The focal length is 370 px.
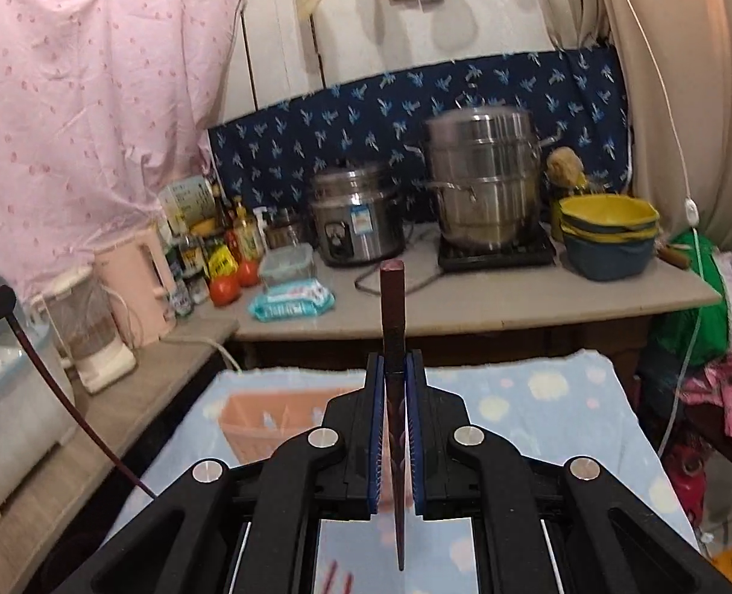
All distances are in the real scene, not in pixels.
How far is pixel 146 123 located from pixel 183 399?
2.885 feet

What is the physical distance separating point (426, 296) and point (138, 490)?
668mm

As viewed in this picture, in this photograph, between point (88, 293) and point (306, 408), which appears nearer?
point (306, 408)

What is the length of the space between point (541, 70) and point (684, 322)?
0.831 m

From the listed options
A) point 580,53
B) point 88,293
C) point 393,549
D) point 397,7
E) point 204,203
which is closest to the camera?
point 393,549

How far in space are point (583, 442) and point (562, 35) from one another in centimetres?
119.1

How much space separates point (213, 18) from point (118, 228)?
0.826 metres

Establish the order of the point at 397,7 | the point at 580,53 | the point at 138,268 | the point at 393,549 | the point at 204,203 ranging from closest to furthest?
1. the point at 393,549
2. the point at 138,268
3. the point at 580,53
4. the point at 397,7
5. the point at 204,203

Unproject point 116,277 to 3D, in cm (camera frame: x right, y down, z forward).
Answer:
(-55.4, -3.3, 69.3)

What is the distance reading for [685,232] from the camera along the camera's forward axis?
0.838 meters

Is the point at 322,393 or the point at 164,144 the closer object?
the point at 322,393

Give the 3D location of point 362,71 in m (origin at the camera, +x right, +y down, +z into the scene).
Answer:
(-0.024, -0.773, 1.119)

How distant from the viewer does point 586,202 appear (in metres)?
0.758

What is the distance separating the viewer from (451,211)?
0.822 meters

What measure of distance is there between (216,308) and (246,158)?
24.45 inches

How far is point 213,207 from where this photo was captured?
129.5cm

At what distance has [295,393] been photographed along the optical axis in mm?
385

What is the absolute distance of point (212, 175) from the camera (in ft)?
4.341

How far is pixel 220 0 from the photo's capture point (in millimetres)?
977

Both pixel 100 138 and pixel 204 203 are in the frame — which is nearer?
pixel 100 138

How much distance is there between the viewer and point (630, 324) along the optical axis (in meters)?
0.697

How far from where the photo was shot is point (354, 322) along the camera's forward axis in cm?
75.3

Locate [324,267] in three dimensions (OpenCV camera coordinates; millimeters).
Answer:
(-119, -85, 1072)
